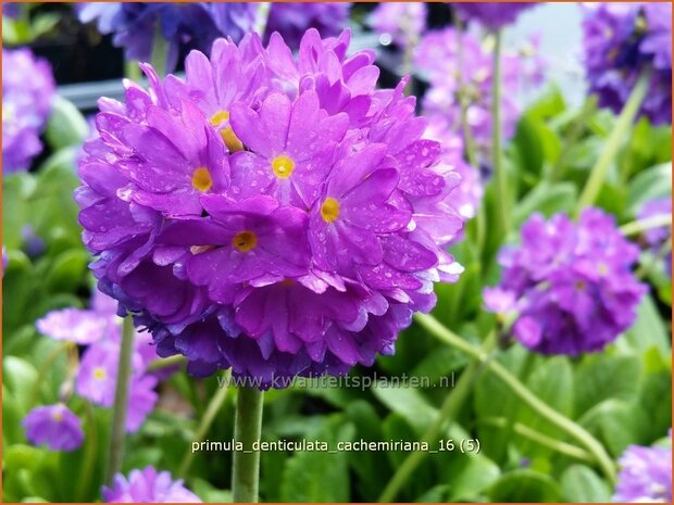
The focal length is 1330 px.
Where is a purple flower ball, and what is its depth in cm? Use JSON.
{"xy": [269, 209], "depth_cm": 21.5}
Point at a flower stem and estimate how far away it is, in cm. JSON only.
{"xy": [498, 134], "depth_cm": 45.1}
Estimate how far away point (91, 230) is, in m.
0.228
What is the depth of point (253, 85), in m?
0.229
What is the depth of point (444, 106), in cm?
48.8
